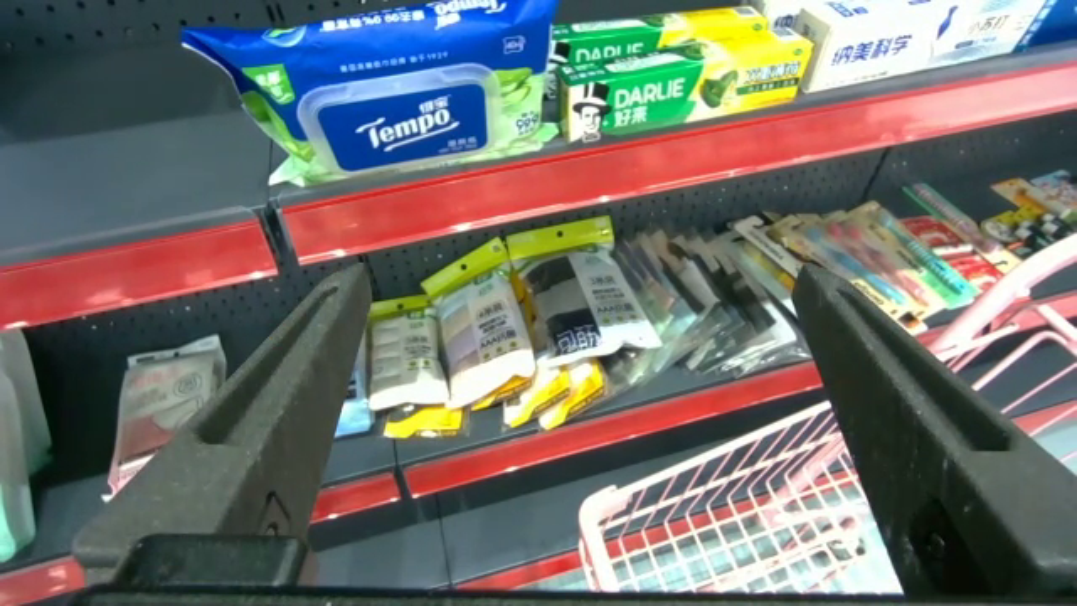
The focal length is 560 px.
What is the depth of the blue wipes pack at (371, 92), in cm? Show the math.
Actual size ~ 16.2 cm
Edge pixels: (245, 107), (543, 73)
Size in pixels = sqrt((543 - 245)**2 + (107 - 73)**2) = 300 px
Depth = focal length * actual size / size in pixels = 560 * 16.2 / 300 = 30.2 cm
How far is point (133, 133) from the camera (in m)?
0.415
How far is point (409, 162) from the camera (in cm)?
33.4
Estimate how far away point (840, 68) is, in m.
0.395
